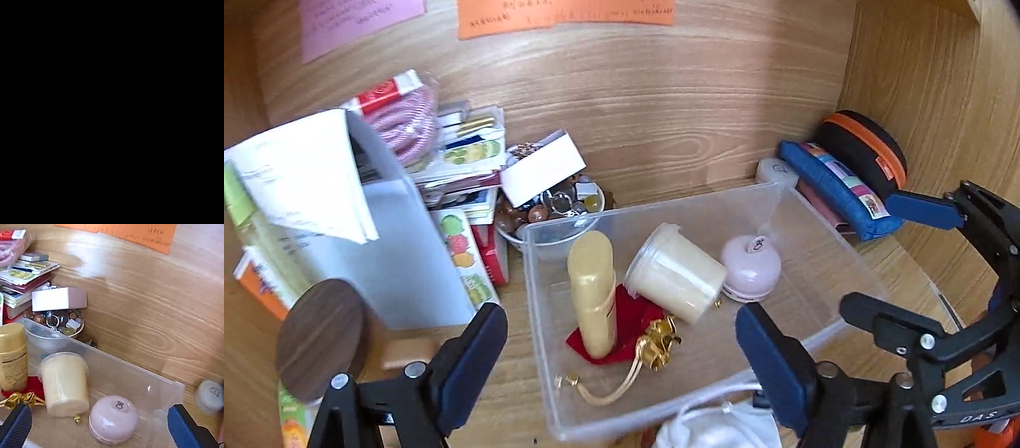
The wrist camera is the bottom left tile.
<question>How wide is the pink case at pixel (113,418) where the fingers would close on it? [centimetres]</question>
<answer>Something like 6 cm.</answer>
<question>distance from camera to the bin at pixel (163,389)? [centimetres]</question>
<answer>The bin at pixel (163,389) sits about 25 cm away.</answer>
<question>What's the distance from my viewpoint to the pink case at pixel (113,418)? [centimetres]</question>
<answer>Somewhere near 22 cm.</answer>
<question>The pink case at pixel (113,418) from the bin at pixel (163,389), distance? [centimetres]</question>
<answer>~8 cm</answer>
